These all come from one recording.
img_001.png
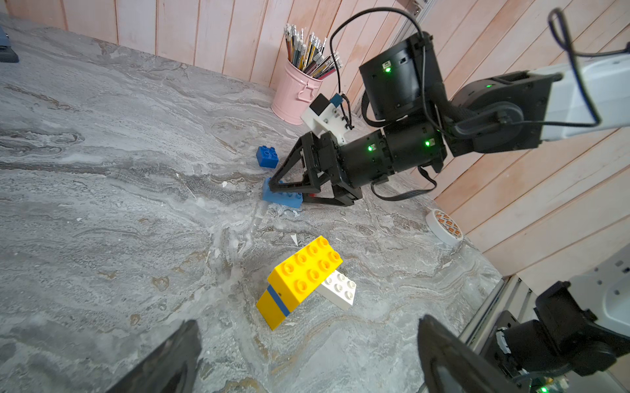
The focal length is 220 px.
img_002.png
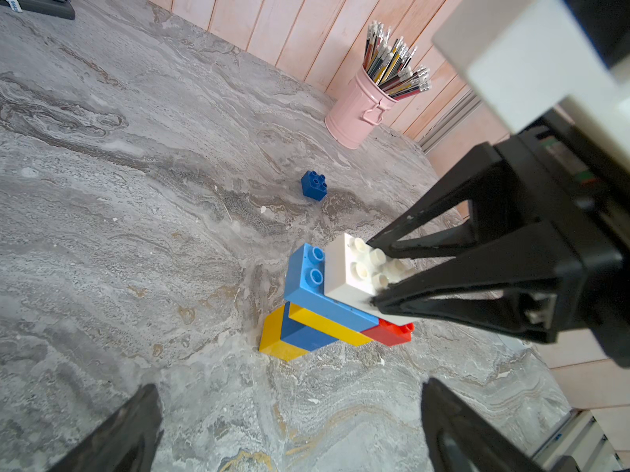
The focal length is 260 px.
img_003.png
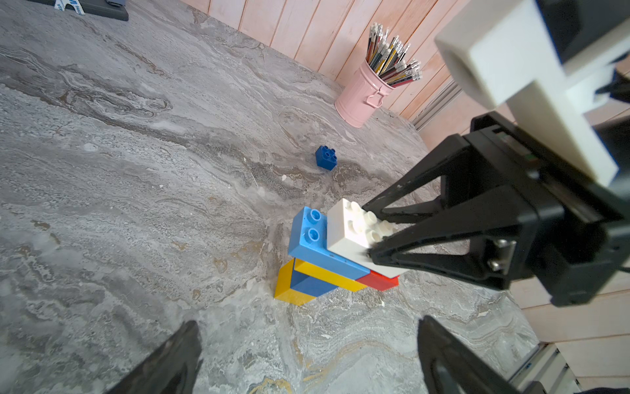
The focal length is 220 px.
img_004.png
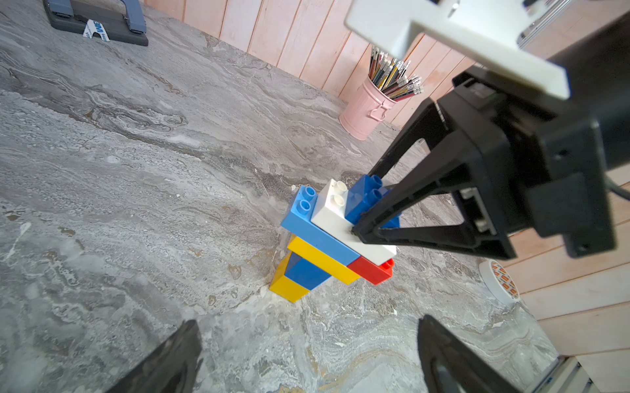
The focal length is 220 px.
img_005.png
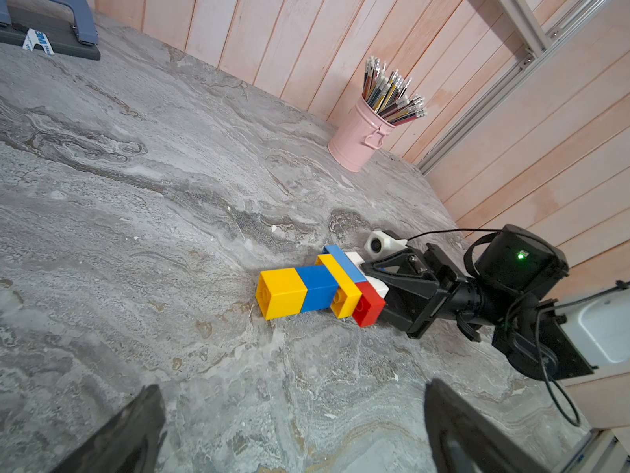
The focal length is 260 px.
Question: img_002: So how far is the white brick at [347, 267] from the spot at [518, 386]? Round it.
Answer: 19 inches.

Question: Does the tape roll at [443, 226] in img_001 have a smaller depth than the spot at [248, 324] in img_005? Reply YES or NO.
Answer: NO.

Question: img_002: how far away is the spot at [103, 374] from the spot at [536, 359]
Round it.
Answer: 27 inches.

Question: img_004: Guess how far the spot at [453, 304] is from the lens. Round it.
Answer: 15 inches.

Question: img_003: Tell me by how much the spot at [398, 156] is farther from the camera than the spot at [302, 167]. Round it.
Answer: 9 inches.

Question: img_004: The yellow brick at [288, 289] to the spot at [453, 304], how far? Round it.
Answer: 12 inches.

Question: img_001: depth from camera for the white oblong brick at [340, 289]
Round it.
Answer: 11 inches.

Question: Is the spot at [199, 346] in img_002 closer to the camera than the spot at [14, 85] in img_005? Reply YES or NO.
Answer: YES.

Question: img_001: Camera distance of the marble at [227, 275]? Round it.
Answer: 10 inches.

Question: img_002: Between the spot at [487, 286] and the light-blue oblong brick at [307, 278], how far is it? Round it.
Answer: 3 inches.

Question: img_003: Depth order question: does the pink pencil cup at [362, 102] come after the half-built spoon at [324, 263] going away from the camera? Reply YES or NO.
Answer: YES.

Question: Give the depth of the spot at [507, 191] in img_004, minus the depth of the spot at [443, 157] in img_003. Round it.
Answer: -2 inches.

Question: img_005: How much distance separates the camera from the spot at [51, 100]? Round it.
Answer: 10 inches.

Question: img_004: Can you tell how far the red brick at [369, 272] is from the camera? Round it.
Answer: 6 inches.

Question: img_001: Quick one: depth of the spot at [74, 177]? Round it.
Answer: 9 inches.

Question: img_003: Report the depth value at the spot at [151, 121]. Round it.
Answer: 10 inches.

